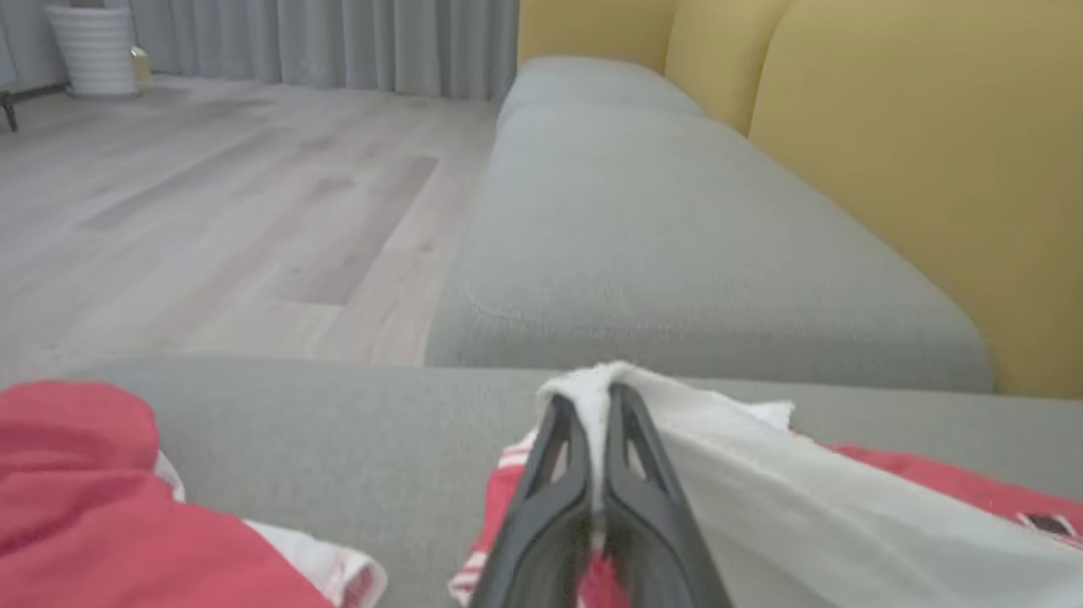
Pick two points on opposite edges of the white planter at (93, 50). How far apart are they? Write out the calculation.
Physical size ≈ 27.4 cm
Opposite edges: (63, 54), (131, 45)
Apparent size = √((131 - 63)² + (54 - 45)²) = 69 px
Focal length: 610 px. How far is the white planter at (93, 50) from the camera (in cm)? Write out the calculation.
Depth = focal length × physical size / apparent size = 610 × 27.4 / 69 = 242.2 cm
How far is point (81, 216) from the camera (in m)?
1.47
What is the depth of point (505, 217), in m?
0.70
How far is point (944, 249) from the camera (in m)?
0.74
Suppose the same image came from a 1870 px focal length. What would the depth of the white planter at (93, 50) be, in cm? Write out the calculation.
Depth = focal length × physical size / apparent size = 1870 × 27.4 / 69 = 742.6 cm
